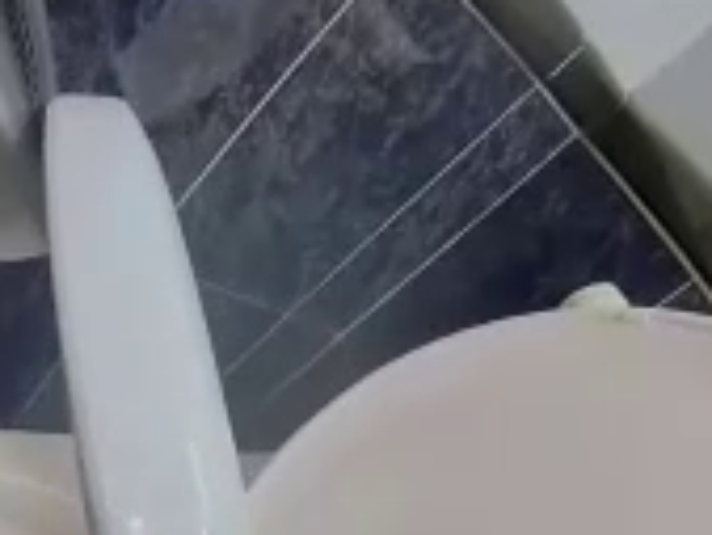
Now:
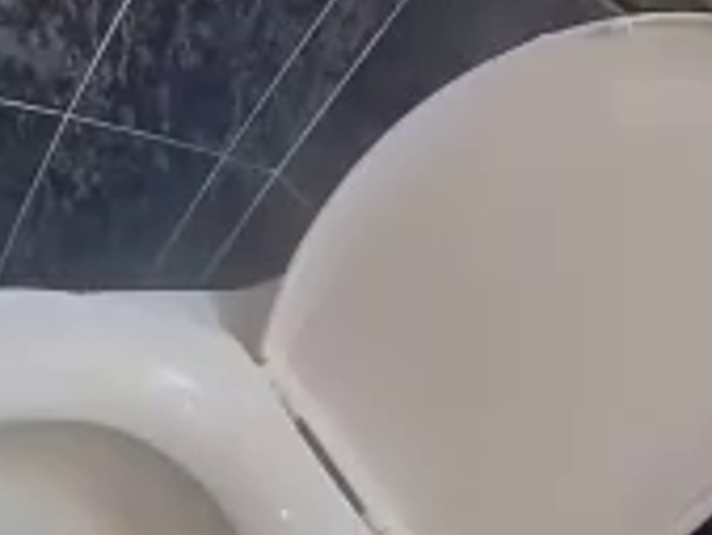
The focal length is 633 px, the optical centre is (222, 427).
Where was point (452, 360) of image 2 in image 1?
out of view
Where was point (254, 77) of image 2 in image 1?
[325, 254]
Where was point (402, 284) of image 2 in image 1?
[358, 513]
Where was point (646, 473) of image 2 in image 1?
out of view
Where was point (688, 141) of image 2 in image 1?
[669, 455]
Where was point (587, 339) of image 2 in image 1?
out of view
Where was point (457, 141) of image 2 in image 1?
[447, 392]
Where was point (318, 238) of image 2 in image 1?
[301, 445]
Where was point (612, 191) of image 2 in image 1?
[576, 487]
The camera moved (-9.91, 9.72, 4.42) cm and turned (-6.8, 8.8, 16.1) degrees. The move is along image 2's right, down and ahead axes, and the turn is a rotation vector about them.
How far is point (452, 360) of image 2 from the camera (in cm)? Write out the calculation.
Same point in image 1: out of view, so can't triangulate
Estimated depth: about 44.9 cm
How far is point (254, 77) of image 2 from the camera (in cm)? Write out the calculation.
Same point in image 1: (325, 254)
Lens distortion: too large to triangulate
Estimated depth: about 67.2 cm
